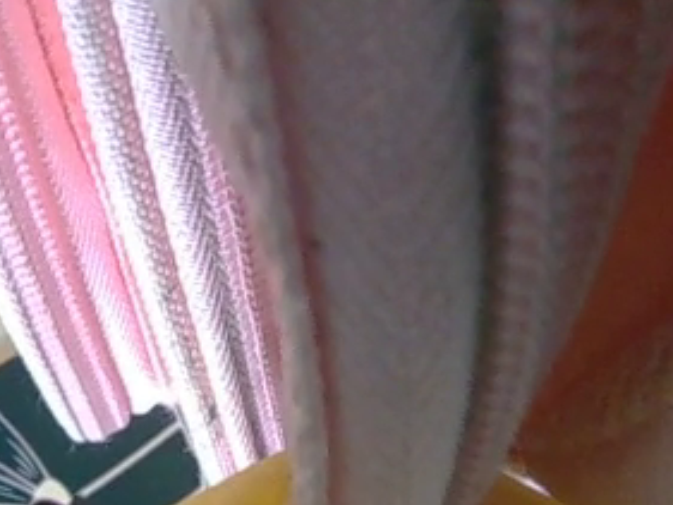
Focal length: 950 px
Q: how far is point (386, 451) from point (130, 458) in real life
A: A string stretched from point (130, 458) to point (386, 451) would measure 72.2 centimeters.
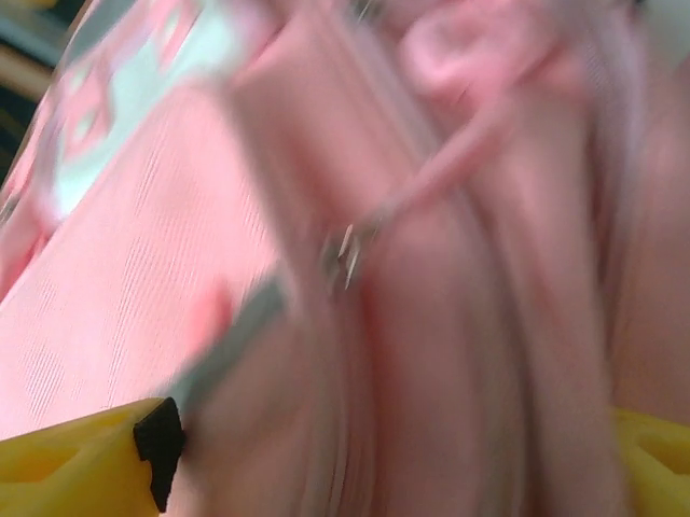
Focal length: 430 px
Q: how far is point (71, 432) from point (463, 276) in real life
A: A string stretched from point (463, 276) to point (71, 432) would measure 8.2 centimeters.
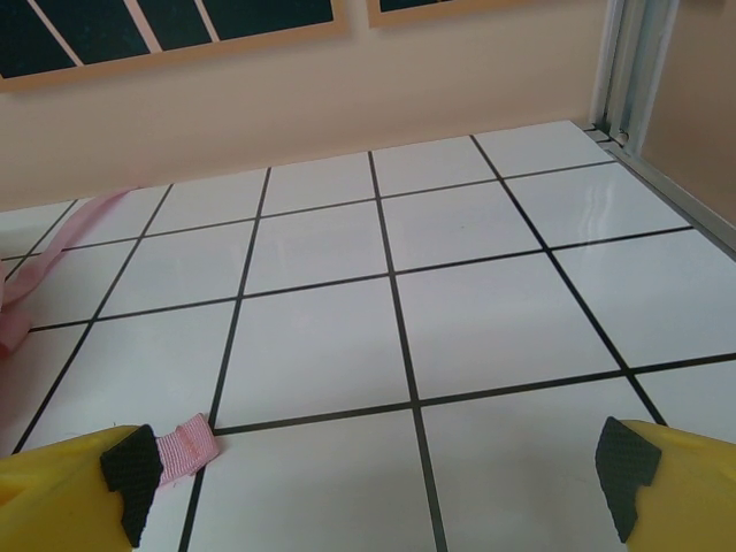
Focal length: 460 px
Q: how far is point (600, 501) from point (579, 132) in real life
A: A string stretched from point (579, 132) to point (600, 501) would measure 34.8 centimeters.
